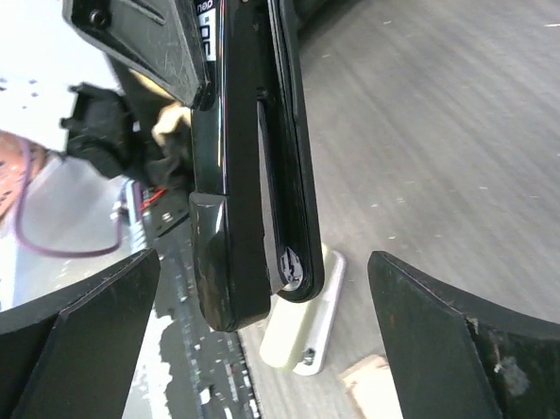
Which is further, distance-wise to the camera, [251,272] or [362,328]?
[362,328]

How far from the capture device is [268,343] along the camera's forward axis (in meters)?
0.279

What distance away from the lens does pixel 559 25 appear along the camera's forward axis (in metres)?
0.300

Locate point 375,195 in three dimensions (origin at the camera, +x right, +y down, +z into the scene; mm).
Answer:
(85, -12, 335)

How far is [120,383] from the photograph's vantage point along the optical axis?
0.111m

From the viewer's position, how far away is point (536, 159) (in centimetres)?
27.4

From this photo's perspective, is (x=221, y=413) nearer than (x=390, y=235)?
No

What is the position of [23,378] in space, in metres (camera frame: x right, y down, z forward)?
(-0.048, 0.032, 0.067)

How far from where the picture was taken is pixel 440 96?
1.098 ft

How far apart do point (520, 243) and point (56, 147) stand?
44.8 cm

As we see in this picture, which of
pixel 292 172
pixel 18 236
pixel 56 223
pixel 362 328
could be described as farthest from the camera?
pixel 18 236

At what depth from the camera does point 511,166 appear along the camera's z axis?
282 millimetres

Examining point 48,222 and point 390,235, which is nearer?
point 390,235

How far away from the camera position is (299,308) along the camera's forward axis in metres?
0.283

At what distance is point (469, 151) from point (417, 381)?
248mm

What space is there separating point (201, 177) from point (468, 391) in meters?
0.121

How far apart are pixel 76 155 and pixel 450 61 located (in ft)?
1.305

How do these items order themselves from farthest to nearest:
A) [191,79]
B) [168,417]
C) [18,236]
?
[18,236]
[168,417]
[191,79]

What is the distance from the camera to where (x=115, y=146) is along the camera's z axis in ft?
1.358

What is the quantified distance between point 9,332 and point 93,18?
0.156 meters

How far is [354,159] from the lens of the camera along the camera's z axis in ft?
1.185

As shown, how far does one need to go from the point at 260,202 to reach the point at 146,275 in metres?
0.056

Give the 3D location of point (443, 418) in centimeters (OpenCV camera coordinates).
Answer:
(3.9, 5.0, 8.9)
